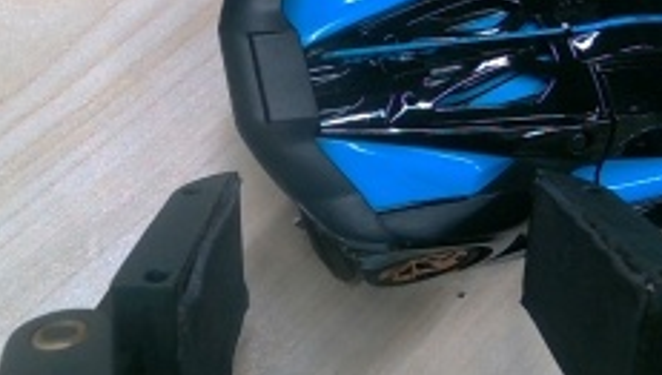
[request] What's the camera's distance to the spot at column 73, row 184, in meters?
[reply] 0.122 meters.
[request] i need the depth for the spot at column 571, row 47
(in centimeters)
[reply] 11.3 centimeters.
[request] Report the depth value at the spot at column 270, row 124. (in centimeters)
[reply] 9.9 centimeters.
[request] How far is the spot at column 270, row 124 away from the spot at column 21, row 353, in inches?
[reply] 2.0 inches.
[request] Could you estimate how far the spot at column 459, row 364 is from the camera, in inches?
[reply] 4.8 inches.
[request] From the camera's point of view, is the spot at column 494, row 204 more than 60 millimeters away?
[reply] Yep.
